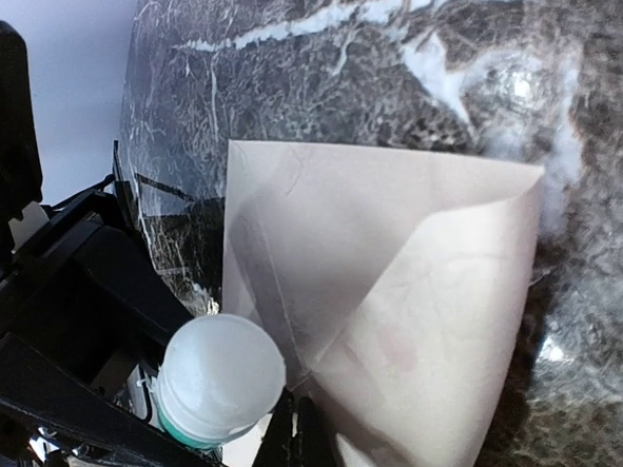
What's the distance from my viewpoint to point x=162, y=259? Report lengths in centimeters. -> 23.1 cm
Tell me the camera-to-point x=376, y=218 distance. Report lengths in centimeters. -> 7.0 cm
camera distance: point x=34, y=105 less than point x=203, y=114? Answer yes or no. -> No
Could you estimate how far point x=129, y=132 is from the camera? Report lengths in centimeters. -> 35.2 cm
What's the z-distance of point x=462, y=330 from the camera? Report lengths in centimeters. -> 5.1 cm
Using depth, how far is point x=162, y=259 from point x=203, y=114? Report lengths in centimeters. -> 12.0 cm
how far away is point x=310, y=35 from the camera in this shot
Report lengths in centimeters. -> 8.5 cm
